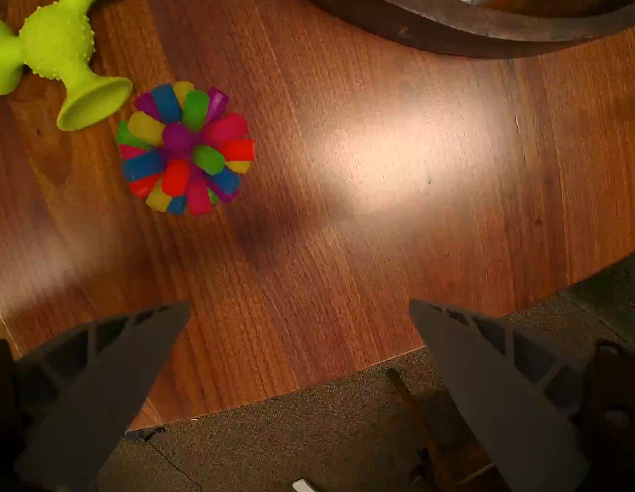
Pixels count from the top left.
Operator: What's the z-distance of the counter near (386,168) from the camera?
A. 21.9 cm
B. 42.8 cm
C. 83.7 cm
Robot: A
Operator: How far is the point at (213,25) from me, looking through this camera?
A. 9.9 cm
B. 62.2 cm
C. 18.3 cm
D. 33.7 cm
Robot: C
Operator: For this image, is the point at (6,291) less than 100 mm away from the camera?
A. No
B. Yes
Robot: A
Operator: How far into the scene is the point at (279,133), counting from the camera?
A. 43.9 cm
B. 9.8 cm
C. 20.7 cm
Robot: C
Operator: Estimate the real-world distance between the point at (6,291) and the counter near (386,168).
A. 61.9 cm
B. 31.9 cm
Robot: B
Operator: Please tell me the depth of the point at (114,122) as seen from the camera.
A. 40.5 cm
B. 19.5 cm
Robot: B
